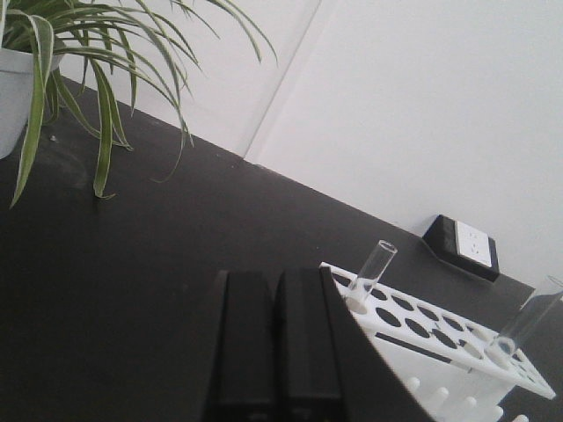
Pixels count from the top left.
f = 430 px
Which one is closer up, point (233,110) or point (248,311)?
Point (248,311).
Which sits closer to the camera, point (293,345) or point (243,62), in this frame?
Point (293,345).
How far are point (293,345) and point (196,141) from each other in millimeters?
About 771 mm.
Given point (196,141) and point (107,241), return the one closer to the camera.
Point (107,241).
